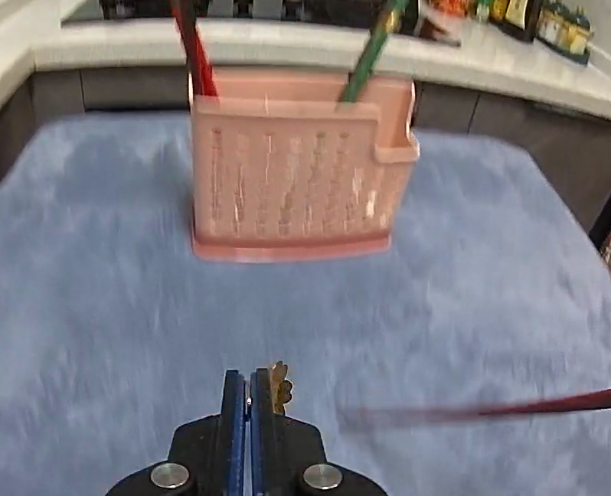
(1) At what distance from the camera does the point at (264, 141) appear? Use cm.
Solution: 33.4
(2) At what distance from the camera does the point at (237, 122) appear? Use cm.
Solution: 31.9
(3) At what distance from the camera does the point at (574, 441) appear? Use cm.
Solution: 31.3
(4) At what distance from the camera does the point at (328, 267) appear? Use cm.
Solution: 41.5
